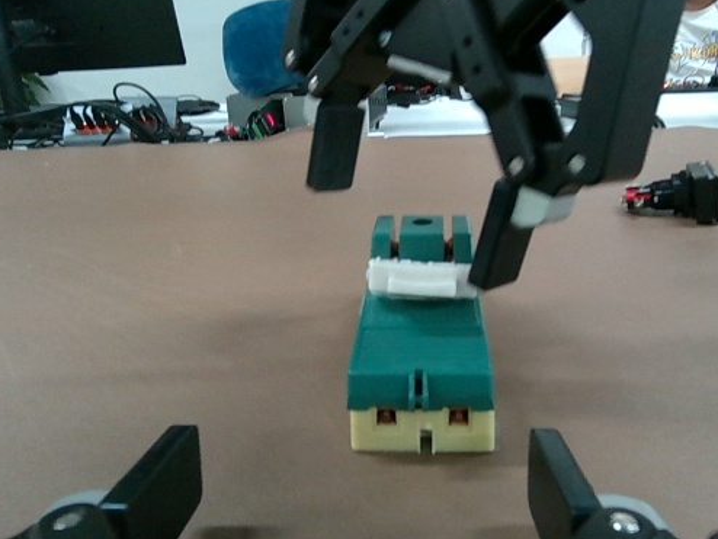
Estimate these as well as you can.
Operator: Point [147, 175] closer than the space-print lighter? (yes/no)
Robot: There isn't a space-print lighter in this view.
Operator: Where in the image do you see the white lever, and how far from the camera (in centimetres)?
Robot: [420, 278], 18.8 centimetres
